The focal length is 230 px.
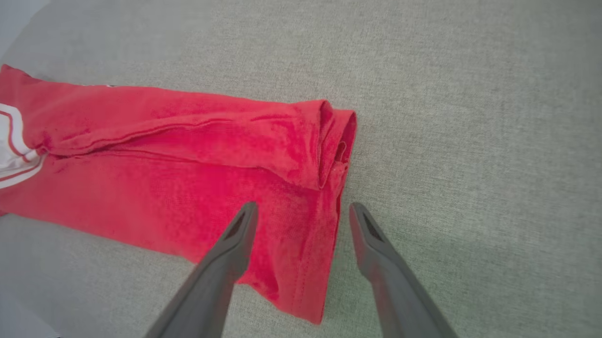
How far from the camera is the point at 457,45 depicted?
0.175 metres

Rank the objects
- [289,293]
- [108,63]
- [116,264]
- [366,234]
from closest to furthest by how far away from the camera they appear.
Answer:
[366,234]
[289,293]
[116,264]
[108,63]

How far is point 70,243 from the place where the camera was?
0.690ft

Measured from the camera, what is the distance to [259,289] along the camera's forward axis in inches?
5.67

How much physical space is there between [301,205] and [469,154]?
113 mm

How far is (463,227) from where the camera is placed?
0.454ft

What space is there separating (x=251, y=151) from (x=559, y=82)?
0.713 feet

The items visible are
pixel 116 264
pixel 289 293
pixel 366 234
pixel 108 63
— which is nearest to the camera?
pixel 366 234

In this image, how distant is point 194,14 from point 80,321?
0.321 meters

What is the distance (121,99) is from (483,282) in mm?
304

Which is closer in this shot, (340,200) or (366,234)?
(366,234)

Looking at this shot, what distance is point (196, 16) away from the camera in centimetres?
25.5

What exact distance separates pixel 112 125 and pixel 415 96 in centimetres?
24.9

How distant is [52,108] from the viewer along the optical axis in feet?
0.721

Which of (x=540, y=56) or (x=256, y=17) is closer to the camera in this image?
(x=540, y=56)

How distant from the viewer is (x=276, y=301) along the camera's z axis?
0.140 meters

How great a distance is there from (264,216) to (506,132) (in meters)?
0.167

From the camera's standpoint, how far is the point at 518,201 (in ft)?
0.446

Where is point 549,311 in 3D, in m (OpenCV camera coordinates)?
(0.135, 0.078, 0.118)

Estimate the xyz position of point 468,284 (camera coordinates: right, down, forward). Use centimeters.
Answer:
(9.6, 6.7, 13.0)

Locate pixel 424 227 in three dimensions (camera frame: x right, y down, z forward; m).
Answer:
(0.076, 0.037, 0.143)

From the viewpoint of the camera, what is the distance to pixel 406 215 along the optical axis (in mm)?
147
